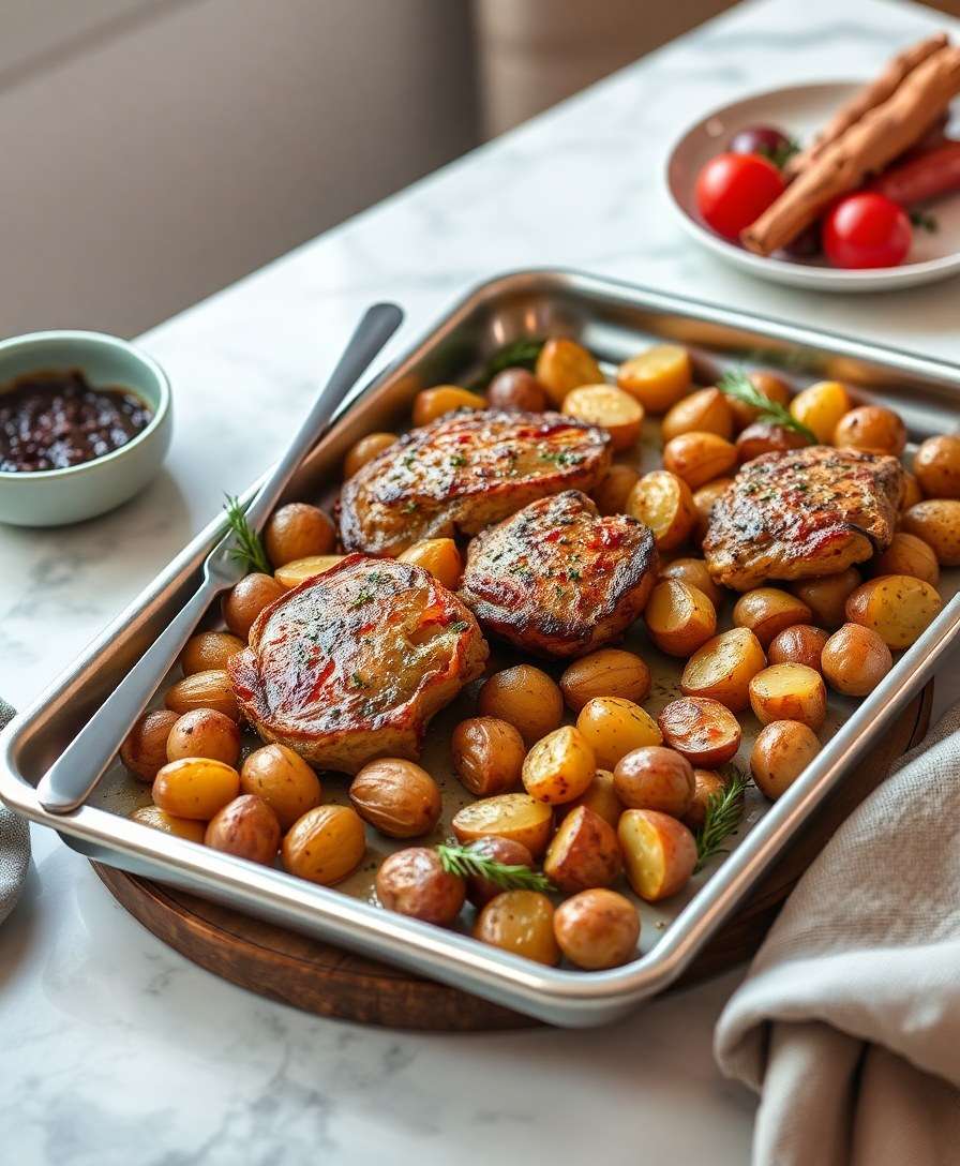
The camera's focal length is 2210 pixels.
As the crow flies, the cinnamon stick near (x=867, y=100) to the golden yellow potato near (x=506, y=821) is 0.628 meters.
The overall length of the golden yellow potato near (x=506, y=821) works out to 0.038 meters.
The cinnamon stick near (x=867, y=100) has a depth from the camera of 1.306 meters.
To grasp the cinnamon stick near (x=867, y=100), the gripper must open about 0.015 meters.
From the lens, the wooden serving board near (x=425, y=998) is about 0.822 meters away.
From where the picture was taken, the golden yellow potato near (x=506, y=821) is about 0.853 meters away.
